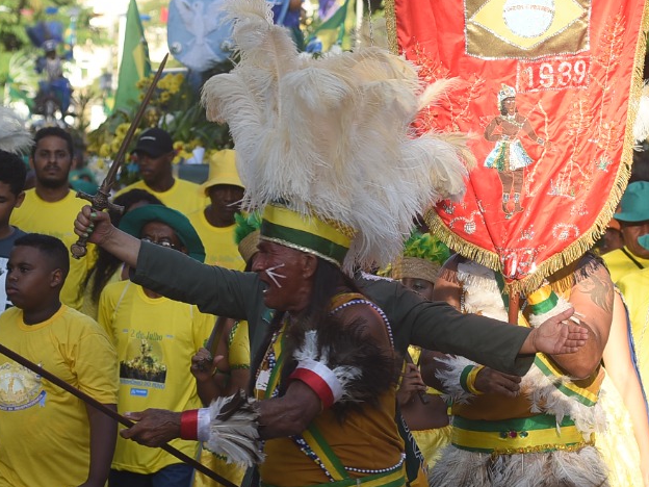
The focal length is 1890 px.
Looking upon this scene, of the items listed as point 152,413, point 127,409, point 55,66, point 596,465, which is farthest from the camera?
point 55,66

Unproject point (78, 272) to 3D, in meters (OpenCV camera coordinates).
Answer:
(-1.15, 0.13, 8.88)

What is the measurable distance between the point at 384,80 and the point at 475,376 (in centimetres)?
131

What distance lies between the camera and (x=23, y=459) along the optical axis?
22.6 feet

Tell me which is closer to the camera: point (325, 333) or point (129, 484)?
point (325, 333)

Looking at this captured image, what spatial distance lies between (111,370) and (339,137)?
80.0 inches

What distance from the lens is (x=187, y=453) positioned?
346 inches

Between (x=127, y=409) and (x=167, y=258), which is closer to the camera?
(x=167, y=258)

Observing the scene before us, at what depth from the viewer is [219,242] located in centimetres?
1025

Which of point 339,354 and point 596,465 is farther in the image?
point 596,465

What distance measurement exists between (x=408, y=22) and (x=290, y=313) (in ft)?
8.30

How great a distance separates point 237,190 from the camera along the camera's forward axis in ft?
33.5

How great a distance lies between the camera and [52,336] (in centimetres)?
689

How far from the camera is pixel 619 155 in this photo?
23.6ft

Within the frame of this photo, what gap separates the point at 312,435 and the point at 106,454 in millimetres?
1780

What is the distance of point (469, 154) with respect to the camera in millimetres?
5776

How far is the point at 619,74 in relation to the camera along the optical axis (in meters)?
7.34

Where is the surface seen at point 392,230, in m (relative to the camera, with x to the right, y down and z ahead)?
(0.19, -0.04, 5.31)

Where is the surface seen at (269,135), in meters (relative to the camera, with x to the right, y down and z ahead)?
(-0.15, -0.30, 5.28)

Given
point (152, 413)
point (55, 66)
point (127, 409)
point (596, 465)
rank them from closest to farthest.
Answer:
1. point (152, 413)
2. point (596, 465)
3. point (127, 409)
4. point (55, 66)

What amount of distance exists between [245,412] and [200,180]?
30.4 ft

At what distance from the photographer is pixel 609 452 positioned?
23.2ft

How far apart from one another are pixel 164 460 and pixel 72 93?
62.9ft
